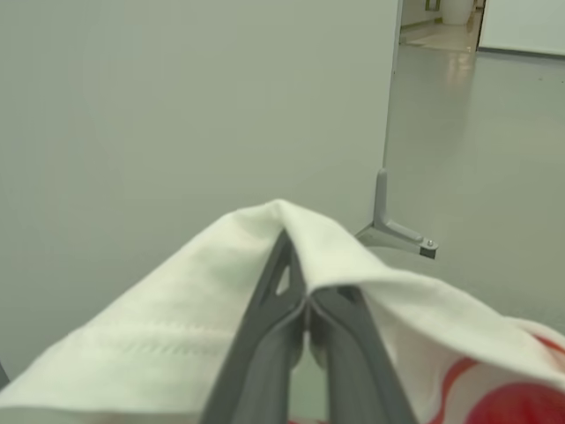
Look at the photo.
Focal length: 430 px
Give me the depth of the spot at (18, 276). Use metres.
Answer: Approximately 0.550 meters.
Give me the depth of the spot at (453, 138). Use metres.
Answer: Approximately 2.065 meters.
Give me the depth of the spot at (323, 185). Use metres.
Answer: Approximately 1.018 meters.
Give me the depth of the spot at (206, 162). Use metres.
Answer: Approximately 0.728 meters.
